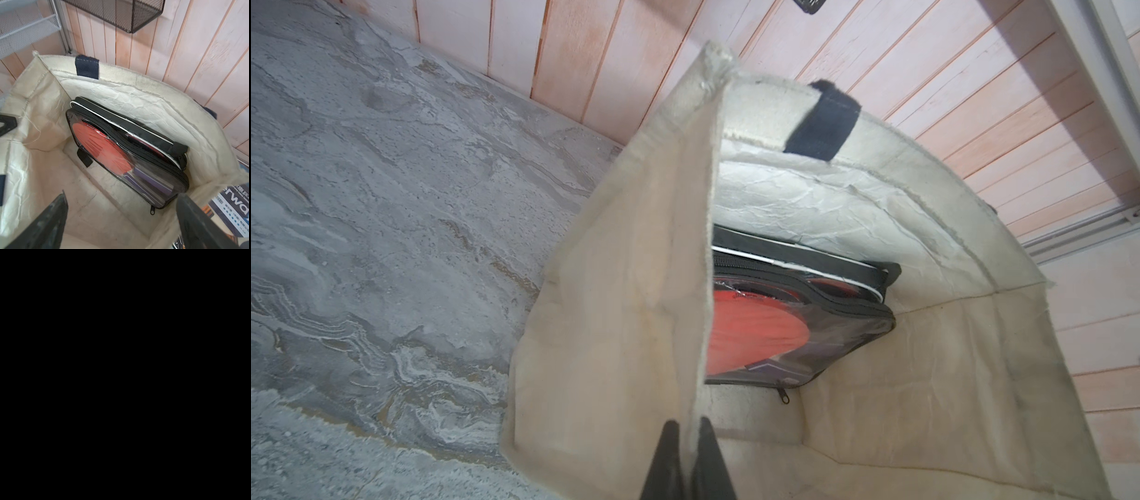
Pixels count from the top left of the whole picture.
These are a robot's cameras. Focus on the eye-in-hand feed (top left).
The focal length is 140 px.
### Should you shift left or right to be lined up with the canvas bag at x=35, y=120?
Left.

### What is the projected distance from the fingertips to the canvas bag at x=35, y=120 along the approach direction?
6.2 in.

